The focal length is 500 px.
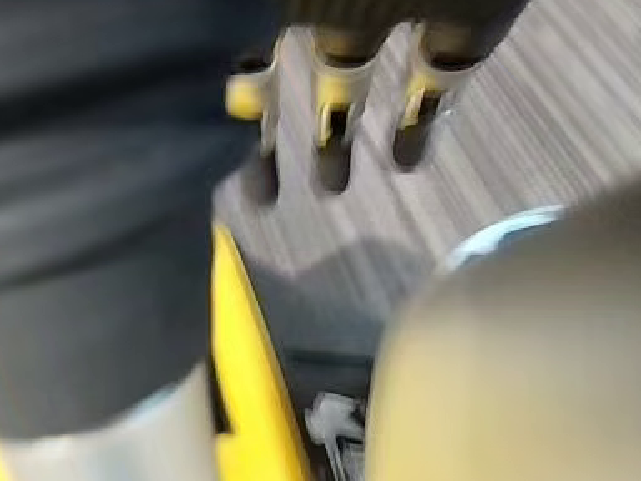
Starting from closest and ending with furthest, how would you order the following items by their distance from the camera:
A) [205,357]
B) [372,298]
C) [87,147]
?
[87,147] → [205,357] → [372,298]

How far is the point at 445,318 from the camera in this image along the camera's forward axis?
127 millimetres

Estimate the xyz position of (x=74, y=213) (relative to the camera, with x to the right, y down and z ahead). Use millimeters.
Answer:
(-25, -3, 50)

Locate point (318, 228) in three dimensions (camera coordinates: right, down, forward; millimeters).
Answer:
(-3, -15, 675)

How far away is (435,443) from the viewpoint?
0.12m

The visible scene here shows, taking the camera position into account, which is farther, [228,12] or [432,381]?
[432,381]

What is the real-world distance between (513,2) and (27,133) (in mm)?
70

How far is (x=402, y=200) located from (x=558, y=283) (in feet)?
1.72

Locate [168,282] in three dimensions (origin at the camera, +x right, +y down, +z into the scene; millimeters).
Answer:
(-18, 5, 61)

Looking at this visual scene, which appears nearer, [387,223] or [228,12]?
[228,12]

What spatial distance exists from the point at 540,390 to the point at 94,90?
9.9 cm

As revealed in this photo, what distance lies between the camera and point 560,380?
105 mm

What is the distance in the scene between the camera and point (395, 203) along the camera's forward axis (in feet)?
2.08

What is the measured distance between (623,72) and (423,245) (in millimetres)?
284

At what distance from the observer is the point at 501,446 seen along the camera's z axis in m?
0.11

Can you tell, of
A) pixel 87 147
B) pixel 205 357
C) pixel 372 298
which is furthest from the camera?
pixel 372 298

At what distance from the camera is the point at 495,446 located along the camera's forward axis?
109mm

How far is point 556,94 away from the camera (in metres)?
0.58

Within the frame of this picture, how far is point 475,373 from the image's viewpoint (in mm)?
115

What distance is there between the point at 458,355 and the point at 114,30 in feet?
0.33

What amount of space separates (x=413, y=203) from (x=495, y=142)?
118 mm

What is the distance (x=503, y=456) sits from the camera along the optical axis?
0.11 meters

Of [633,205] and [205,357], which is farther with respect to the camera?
[633,205]
